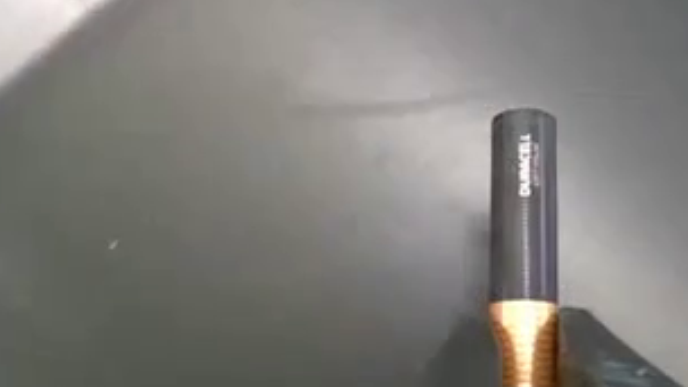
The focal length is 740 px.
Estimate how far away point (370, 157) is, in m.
0.148
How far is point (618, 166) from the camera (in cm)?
14.8
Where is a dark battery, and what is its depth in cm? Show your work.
Pixel: (523, 234)
Edge pixels: (523, 109), (523, 299)
Size in pixels = 299 - 109 = 190 px
Actual size ≈ 2.6 cm
Distance = focal length · actual size / size in pixels = 740 · 2.6 / 190 = 10.1 cm
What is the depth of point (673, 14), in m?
0.155
